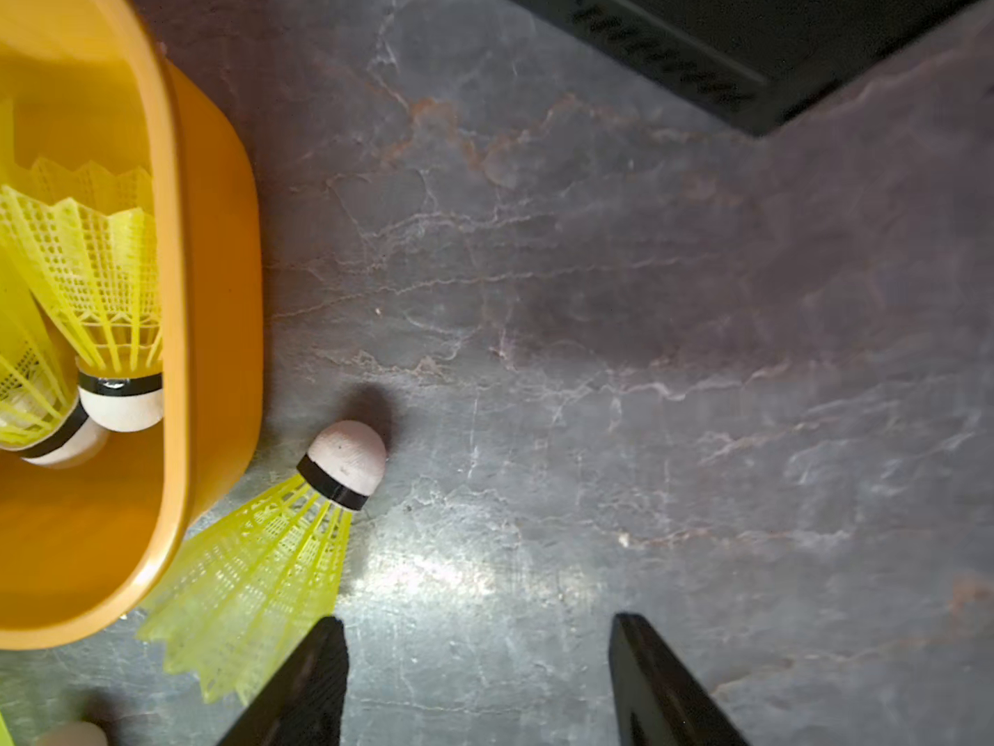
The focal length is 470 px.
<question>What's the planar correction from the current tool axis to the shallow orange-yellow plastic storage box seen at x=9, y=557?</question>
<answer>Left: 146 millimetres, then down: 23 millimetres.</answer>
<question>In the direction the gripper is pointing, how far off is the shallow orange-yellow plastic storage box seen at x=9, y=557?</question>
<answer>~43 millimetres.</answer>
